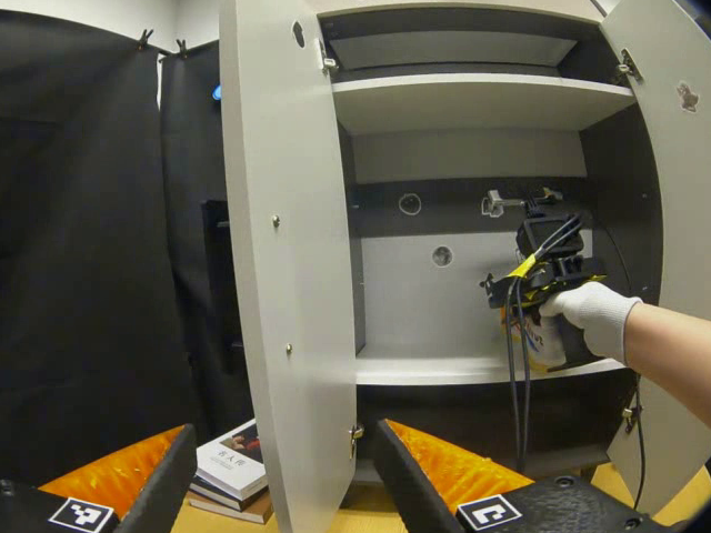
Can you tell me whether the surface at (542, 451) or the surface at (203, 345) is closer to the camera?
the surface at (542, 451)

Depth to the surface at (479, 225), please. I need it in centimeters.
roughly 61.5 cm

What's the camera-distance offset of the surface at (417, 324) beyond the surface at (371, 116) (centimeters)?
roughly 14.3 cm

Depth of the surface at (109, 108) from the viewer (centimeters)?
roughly 66.6 cm

